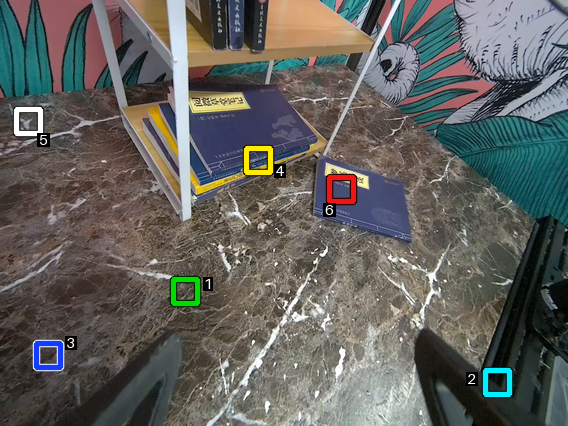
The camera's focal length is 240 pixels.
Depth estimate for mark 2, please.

31.8 centimeters

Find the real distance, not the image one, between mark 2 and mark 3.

52.1 centimeters

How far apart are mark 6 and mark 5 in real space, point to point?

49.3 centimeters

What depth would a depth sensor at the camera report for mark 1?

29.0 centimeters

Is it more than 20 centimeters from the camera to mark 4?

yes

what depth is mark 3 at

23.3 centimeters

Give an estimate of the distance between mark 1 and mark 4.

17.8 centimeters

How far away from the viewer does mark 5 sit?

36.5 centimeters

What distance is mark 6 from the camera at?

43.9 centimeters

